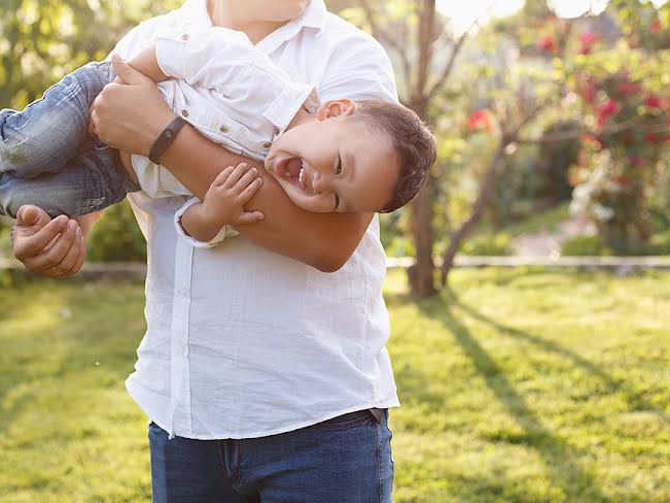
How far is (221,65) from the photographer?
4.61 ft

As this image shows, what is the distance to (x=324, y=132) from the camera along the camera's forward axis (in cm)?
138

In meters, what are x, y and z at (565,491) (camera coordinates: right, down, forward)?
(0.83, 0.86, 3.15)

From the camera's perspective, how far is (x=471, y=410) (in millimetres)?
3947

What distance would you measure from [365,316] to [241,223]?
0.30 m

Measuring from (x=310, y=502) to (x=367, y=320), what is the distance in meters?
0.33

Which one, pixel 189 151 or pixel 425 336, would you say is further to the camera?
pixel 425 336

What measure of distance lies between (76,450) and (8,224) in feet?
10.8

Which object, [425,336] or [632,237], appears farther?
[632,237]

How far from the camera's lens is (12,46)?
5.54 m

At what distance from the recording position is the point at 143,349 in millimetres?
1601

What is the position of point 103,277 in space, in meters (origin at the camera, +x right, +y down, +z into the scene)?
(-1.86, 0.21, 6.82)

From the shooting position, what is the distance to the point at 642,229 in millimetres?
7505

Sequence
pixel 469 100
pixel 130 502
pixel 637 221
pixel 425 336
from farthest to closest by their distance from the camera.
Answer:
pixel 469 100 > pixel 637 221 > pixel 425 336 > pixel 130 502

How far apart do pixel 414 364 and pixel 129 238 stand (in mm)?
3441

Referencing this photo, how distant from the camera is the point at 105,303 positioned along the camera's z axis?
240 inches

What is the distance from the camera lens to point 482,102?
14647 mm

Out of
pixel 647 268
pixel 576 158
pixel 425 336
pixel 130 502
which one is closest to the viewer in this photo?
pixel 130 502

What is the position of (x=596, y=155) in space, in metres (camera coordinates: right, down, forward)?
(2.40, -0.89, 7.99)

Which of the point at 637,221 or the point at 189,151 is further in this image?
the point at 637,221

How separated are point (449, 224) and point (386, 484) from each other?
6685 millimetres

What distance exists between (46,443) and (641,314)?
3361 millimetres

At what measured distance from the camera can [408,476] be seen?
3.32 m
